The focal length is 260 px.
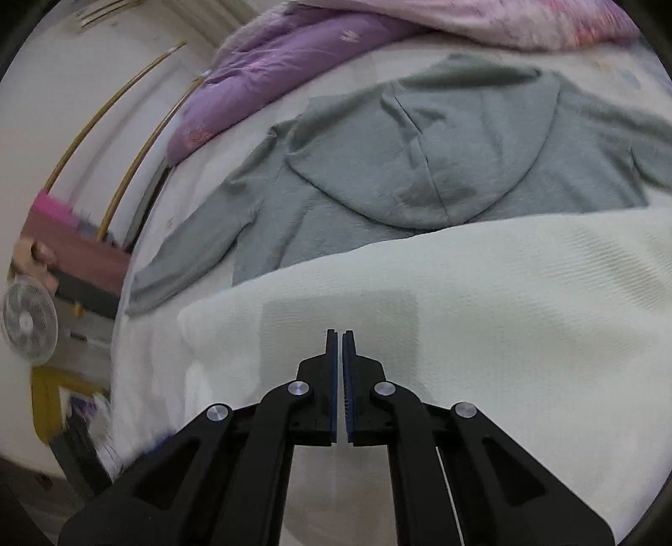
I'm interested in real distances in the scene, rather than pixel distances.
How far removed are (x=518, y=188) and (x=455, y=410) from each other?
8.36 inches

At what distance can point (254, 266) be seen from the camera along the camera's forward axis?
12.42 inches

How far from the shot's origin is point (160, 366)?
0.359m

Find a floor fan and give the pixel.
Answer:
(27, 328)

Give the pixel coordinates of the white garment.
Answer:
(504, 315)

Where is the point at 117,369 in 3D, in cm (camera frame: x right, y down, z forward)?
(-52.2, 22.4, 44.3)

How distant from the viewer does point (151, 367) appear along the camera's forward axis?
14.55 inches

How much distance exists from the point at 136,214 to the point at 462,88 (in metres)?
1.768

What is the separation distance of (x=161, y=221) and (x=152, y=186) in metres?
1.153

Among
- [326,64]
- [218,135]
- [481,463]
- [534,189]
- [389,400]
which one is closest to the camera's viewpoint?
[481,463]

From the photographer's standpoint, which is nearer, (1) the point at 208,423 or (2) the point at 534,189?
(1) the point at 208,423

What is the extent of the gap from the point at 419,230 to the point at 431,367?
0.427ft

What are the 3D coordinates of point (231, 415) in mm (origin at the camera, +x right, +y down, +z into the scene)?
(-30, 41, 65)

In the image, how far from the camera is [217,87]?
22.17 inches

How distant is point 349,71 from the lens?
1.376 feet

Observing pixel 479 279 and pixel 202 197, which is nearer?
pixel 479 279

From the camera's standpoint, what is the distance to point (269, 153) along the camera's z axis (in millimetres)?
389

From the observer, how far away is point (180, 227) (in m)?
0.478

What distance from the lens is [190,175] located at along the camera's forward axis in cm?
59.9
